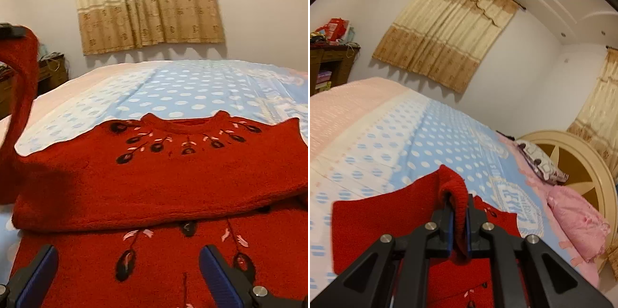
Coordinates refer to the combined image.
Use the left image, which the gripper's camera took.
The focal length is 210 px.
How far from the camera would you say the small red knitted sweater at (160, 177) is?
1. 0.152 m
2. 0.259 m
2

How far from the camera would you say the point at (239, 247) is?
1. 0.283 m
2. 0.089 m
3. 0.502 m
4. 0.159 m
4

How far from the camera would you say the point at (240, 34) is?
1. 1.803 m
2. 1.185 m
1

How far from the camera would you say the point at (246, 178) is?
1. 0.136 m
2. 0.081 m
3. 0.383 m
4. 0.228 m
4

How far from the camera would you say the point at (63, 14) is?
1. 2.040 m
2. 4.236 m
1

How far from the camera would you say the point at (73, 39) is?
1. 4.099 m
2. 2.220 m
2

